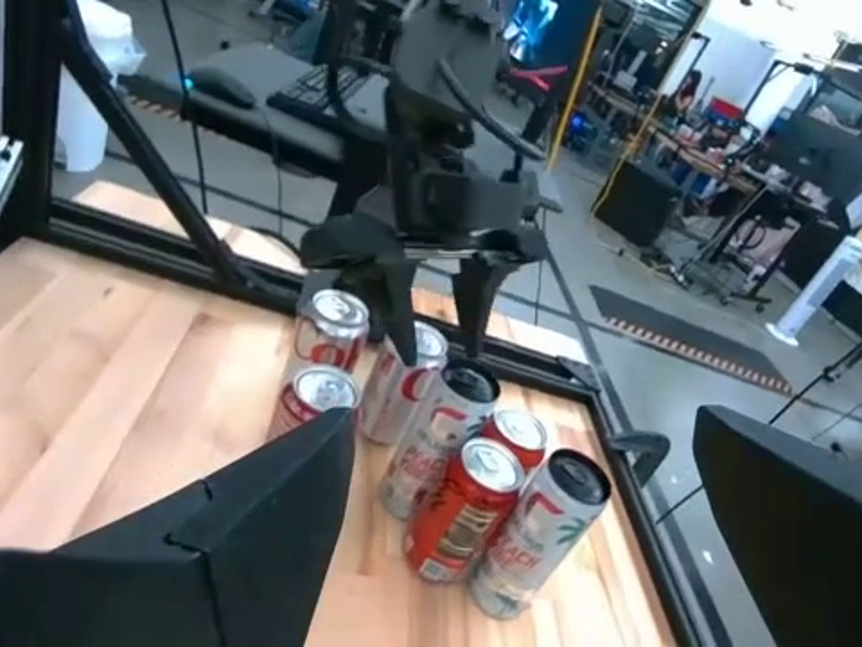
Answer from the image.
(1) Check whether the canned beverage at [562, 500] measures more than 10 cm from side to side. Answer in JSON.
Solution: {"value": false}
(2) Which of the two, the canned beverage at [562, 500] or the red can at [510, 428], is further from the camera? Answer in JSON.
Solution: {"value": "red can"}
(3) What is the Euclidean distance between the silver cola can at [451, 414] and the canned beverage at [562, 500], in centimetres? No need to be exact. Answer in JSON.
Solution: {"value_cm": 11}
